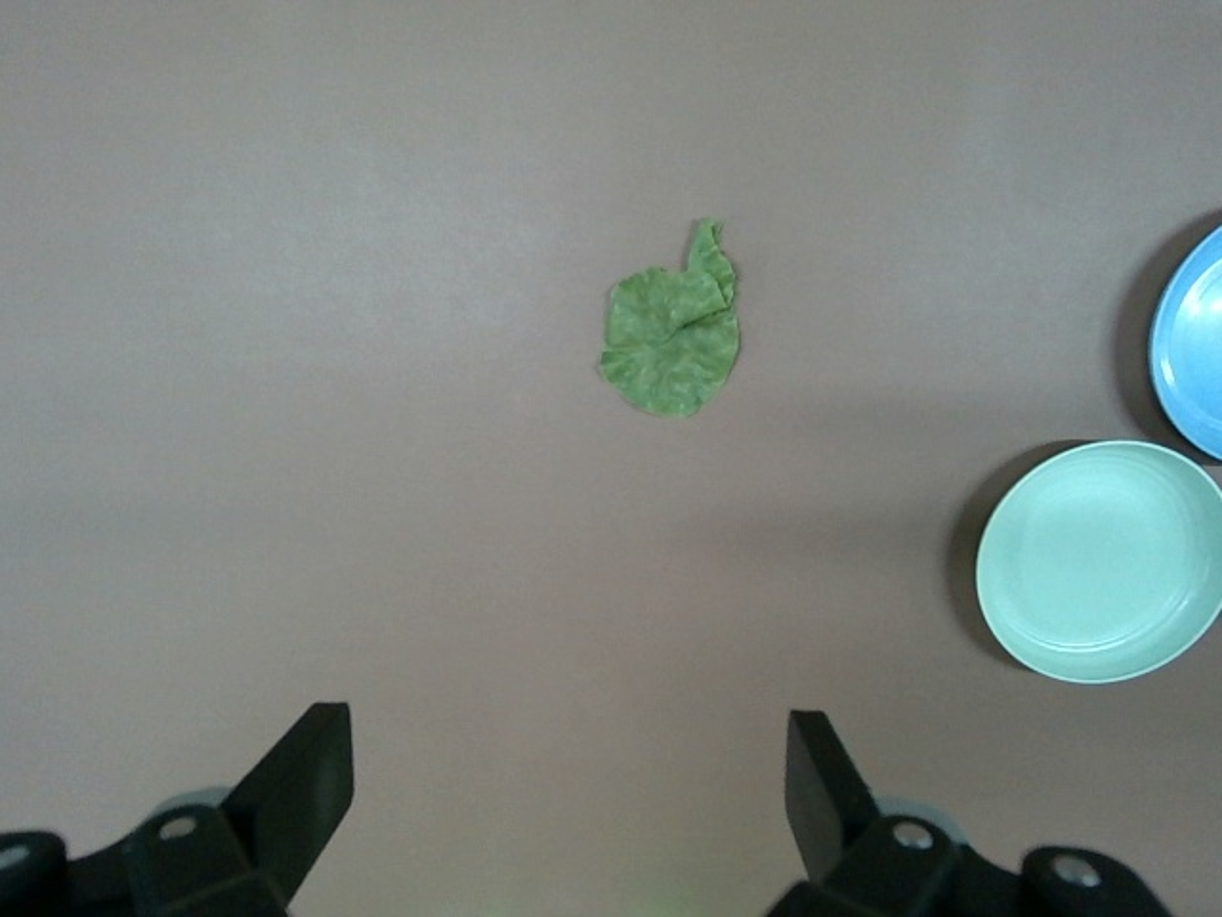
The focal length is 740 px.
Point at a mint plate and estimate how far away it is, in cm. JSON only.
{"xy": [1104, 562], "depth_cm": 59.0}
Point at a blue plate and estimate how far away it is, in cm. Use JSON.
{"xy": [1194, 346], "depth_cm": 56.0}
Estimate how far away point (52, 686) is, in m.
0.65
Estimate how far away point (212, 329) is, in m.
0.59
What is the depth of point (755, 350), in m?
0.58
